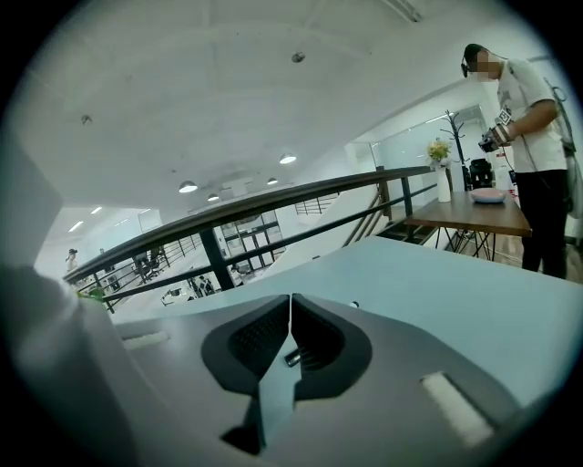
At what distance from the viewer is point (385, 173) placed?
0.786 metres

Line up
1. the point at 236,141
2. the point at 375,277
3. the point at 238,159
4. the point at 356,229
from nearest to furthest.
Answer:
1. the point at 375,277
2. the point at 356,229
3. the point at 236,141
4. the point at 238,159

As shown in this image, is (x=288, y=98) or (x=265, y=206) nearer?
(x=265, y=206)

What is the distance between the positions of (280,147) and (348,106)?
3.138m

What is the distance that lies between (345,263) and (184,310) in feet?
1.630

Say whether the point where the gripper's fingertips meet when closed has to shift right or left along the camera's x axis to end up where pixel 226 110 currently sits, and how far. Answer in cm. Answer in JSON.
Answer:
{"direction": "left", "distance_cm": 150.9}

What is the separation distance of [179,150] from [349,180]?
4.536 metres

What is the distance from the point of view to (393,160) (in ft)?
11.497

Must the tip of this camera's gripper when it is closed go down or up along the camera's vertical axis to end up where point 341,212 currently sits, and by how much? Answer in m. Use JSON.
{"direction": "up", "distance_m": 0.325}

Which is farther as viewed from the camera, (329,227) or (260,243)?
(260,243)

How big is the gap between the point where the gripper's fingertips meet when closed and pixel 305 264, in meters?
0.341

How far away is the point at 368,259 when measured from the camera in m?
0.356

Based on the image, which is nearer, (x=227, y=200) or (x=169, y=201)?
(x=169, y=201)

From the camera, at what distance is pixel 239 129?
10.855 ft

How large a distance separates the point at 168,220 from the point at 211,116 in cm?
388.6

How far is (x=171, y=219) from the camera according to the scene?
4.226 meters

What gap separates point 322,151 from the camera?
13.241 ft

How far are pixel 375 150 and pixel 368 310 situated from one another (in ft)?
17.424

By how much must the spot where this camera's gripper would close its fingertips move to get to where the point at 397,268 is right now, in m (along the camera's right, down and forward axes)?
(0.257, 0.044, 0.166)

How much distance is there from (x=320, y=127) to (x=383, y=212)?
9.840 ft

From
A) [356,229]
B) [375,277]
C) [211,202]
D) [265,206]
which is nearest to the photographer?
[375,277]

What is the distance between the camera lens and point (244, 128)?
330.3cm

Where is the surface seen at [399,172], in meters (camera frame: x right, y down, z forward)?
(0.803, -0.408, 0.837)

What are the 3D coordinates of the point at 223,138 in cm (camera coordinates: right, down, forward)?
(-198.9, -261.2, 338.4)

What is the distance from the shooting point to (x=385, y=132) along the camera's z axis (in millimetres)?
3160

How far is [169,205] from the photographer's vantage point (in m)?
4.099

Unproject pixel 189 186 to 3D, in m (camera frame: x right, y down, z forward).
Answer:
(-2.746, -1.098, 3.117)
